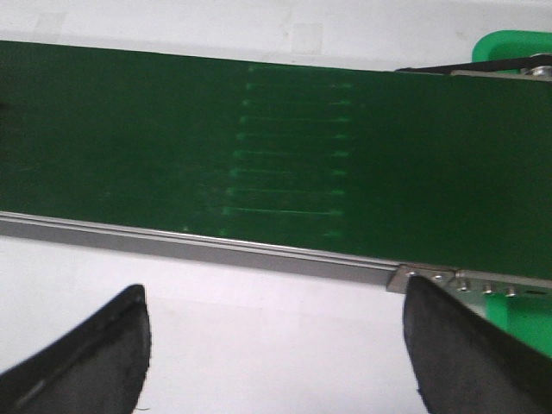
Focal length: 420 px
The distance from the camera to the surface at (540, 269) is 26.2 cm.
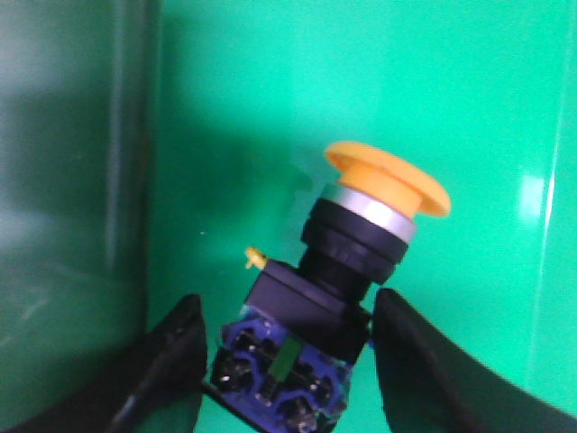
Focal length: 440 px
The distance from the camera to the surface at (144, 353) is 8.5 cm.
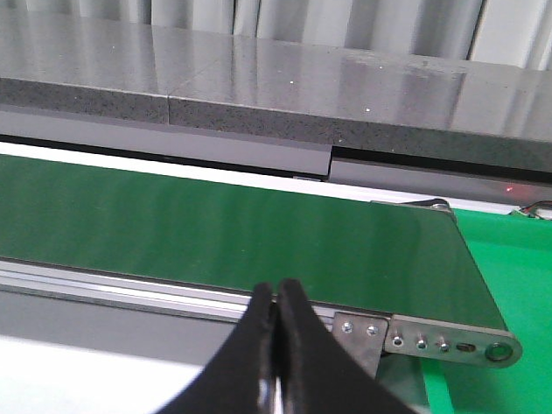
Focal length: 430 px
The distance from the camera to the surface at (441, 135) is 54.6 cm.
